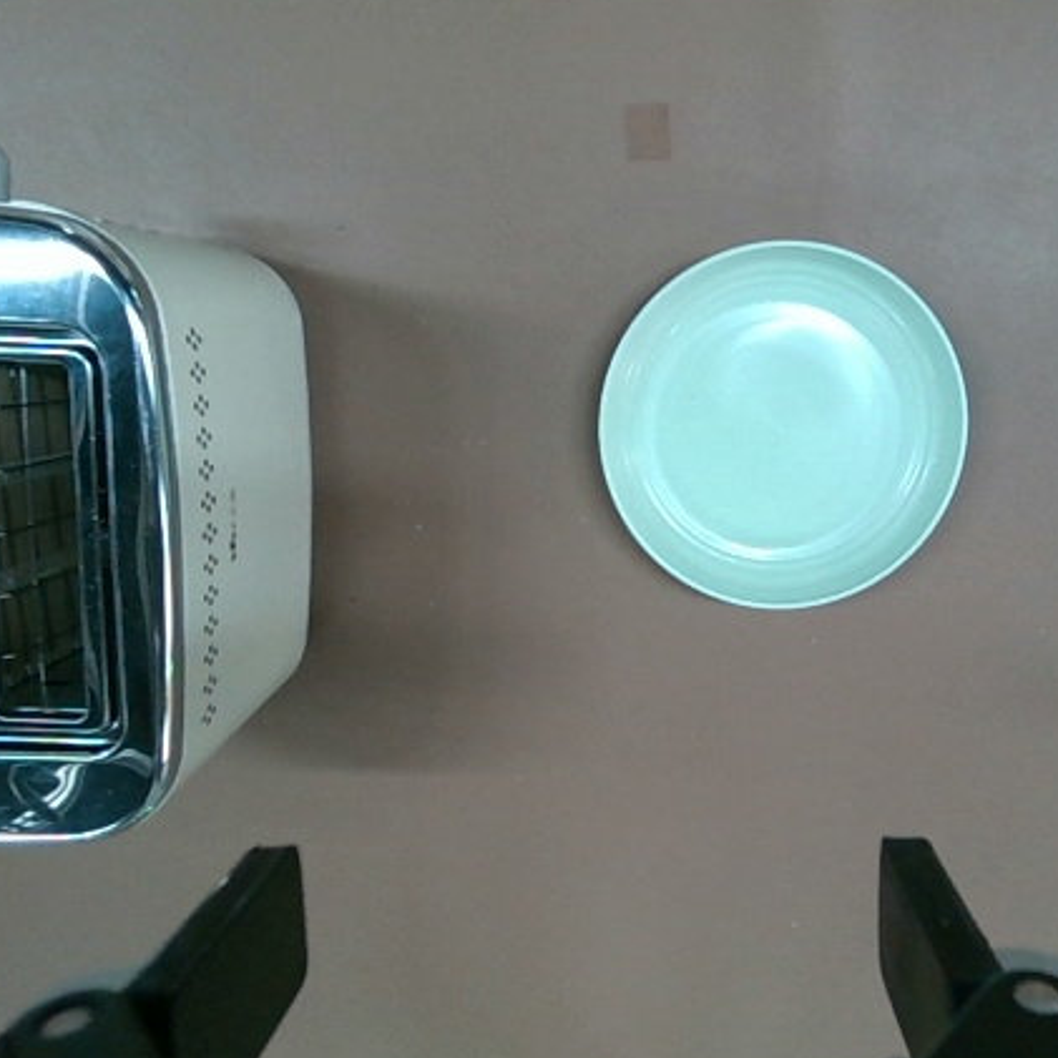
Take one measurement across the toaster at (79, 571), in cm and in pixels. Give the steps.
Real span ≈ 24.2 cm
Endpoints: (79, 217), (79, 838)
Apparent span = 838 - 217 = 621 px
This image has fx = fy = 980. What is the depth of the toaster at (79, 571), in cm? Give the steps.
Depth = focal length * real span / apparent span = 980 * 24.2 / 621 = 38.2 cm
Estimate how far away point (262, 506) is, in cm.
45.5
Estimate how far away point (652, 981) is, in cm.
60.2
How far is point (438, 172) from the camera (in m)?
0.52
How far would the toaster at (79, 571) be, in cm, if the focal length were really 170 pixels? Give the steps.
Depth = focal length * real span / apparent span = 170 * 24.2 / 621 = 6.6 cm
